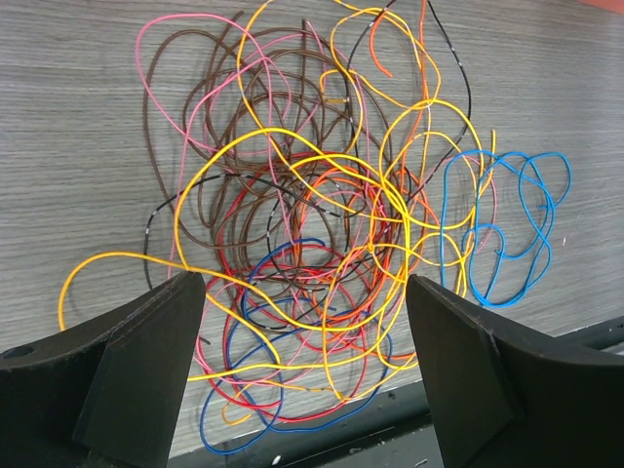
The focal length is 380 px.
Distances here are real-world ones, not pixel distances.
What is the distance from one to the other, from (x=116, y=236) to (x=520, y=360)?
0.681 ft

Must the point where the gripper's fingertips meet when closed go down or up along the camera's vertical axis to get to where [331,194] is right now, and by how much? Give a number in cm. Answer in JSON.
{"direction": "up", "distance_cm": 4.6}

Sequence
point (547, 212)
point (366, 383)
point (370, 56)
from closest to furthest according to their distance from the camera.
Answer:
point (370, 56) < point (366, 383) < point (547, 212)

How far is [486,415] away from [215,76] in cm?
21.3

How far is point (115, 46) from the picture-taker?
8.07 inches

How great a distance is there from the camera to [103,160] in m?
0.208

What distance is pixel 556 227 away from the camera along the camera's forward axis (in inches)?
14.35

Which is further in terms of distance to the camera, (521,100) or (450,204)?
(521,100)

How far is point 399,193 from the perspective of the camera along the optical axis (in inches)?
10.38

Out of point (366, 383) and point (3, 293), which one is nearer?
point (3, 293)

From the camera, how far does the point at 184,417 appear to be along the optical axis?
0.778 ft

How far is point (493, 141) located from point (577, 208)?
5.25 inches

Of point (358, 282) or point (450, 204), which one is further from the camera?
point (450, 204)

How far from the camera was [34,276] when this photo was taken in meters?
0.199

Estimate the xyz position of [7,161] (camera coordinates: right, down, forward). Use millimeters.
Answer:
(-154, -38, 191)

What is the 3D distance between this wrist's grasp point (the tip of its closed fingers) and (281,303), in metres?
0.111

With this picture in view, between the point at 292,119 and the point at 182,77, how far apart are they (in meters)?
0.069

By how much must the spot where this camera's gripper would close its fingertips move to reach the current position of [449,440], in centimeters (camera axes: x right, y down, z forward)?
(4.1, 3.7, -4.6)

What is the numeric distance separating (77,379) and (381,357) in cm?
24.6

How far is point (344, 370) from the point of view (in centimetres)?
28.2

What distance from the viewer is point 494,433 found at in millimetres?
79

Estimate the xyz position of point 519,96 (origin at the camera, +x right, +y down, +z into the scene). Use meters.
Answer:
(0.179, -0.122, 0.329)

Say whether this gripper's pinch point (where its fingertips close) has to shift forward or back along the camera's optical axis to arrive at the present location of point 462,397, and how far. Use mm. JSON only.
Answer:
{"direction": "back", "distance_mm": 54}

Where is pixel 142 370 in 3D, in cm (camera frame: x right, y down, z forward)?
(-4.2, 3.3, 9.4)

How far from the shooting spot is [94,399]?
7.3 centimetres

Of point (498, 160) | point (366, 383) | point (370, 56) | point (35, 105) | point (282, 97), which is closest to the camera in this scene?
point (35, 105)

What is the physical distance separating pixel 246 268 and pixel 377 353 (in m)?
0.126
